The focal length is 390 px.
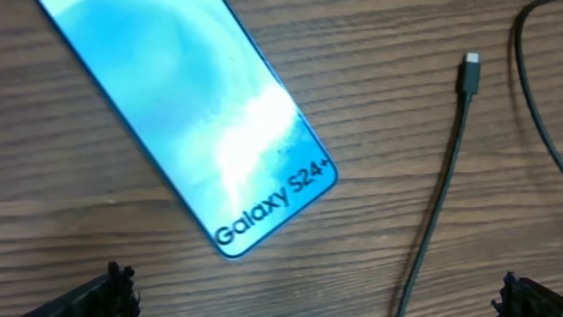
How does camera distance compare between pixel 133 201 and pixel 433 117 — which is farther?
pixel 433 117

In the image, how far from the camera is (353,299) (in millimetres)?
217

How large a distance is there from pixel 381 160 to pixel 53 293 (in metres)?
0.177

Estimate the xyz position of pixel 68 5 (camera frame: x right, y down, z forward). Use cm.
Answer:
(-9.7, -7.0, 18.7)

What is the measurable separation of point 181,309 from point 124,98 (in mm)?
106

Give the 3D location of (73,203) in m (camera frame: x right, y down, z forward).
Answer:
(-0.096, 0.021, 0.191)

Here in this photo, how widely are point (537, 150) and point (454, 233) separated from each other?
8.8 centimetres

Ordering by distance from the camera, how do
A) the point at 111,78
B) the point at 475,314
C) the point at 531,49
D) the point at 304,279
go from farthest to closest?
the point at 531,49
the point at 475,314
the point at 304,279
the point at 111,78

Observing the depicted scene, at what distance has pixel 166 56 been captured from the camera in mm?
194

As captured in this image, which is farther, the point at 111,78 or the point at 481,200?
the point at 481,200

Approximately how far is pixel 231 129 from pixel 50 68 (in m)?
0.087

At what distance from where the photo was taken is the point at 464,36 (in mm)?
242

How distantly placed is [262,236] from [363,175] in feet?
0.223

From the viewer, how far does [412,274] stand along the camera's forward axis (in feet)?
0.717

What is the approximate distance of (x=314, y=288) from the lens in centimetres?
21.3

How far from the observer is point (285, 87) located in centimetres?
20.8

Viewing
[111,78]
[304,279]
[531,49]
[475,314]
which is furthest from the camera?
[531,49]

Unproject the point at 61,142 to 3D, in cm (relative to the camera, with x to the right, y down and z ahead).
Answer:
(-10.2, -0.7, 19.1)

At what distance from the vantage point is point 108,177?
19.5 cm

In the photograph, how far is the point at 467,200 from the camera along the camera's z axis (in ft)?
0.774

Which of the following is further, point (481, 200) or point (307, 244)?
point (481, 200)

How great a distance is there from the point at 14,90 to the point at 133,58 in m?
0.054

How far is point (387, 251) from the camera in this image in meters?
0.223
